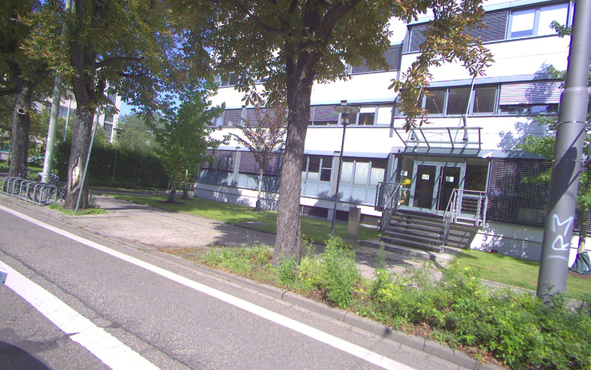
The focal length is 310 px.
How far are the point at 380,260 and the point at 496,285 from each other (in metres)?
2.68

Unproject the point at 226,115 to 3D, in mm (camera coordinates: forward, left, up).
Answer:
(24491, 5398, 5260)

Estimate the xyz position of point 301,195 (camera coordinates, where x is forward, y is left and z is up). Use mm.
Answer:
(5819, -111, -197)

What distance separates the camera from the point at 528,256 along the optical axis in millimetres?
12067

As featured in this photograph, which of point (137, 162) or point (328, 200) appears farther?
point (137, 162)

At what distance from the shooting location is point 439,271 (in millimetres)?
7828

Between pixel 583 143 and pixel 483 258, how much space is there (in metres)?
7.39

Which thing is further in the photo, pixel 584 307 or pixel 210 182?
pixel 210 182

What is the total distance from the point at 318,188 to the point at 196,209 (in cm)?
765

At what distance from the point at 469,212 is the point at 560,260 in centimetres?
1060

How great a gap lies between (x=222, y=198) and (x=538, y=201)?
19.0 m

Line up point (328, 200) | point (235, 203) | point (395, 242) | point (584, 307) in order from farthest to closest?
point (235, 203) → point (328, 200) → point (395, 242) → point (584, 307)

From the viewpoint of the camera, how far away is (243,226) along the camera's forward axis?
1162cm

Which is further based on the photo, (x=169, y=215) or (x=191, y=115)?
(x=191, y=115)

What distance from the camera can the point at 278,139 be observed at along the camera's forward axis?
21.1 metres

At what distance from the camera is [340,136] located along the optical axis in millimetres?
18745

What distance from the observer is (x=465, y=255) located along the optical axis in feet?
33.2

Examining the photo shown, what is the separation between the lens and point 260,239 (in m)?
9.30

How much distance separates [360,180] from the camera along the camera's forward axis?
58.9 feet

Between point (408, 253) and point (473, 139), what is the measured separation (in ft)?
22.1

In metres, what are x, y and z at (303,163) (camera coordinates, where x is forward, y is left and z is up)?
(5.81, -0.15, 0.39)

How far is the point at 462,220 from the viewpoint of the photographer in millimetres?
11588

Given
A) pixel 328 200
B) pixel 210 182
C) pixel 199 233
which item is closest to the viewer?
pixel 199 233
